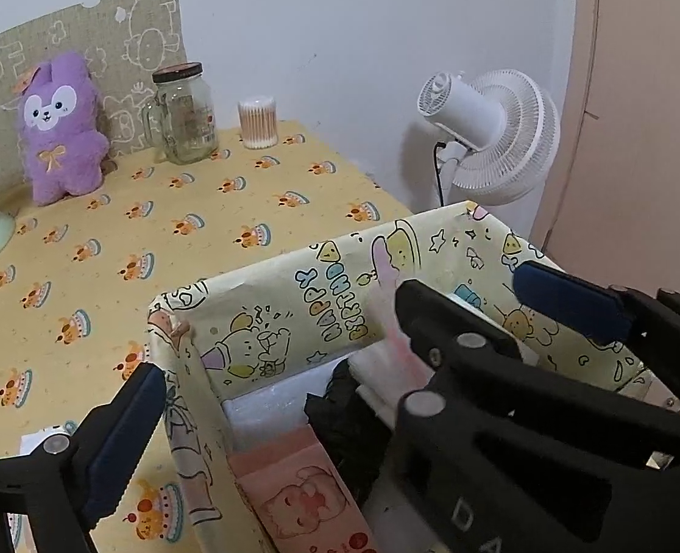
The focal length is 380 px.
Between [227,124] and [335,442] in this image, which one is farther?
[227,124]

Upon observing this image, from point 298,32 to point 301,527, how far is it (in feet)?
2.202

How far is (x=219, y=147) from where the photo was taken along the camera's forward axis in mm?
534

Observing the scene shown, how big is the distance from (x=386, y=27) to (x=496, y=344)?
0.722 meters

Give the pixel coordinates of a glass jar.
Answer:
[184,114]

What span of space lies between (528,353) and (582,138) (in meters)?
1.048

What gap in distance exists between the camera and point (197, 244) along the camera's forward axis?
345mm

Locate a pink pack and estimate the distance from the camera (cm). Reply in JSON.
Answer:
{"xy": [314, 511], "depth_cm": 13.8}

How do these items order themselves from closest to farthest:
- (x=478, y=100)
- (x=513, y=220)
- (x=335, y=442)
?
(x=335, y=442), (x=478, y=100), (x=513, y=220)

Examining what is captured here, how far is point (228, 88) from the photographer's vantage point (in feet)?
1.819

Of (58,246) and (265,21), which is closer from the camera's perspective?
(58,246)

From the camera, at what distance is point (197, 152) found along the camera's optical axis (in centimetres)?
48.6

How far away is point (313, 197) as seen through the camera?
16.18 inches

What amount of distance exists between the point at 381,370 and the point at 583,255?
1167 mm

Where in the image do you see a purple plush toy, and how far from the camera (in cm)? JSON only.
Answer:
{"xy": [62, 126], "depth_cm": 37.3}

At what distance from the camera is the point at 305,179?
445 millimetres

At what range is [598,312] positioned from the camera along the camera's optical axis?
10.9 centimetres

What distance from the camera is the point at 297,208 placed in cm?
39.2

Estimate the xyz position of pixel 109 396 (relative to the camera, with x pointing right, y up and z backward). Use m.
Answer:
(-0.156, -0.085, -0.214)

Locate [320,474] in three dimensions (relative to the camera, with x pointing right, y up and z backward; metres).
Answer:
(-0.006, -0.085, -0.146)

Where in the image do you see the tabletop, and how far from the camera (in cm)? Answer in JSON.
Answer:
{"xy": [181, 205], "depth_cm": 40.0}

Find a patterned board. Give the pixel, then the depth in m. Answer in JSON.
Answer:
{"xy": [131, 29], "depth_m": 0.415}
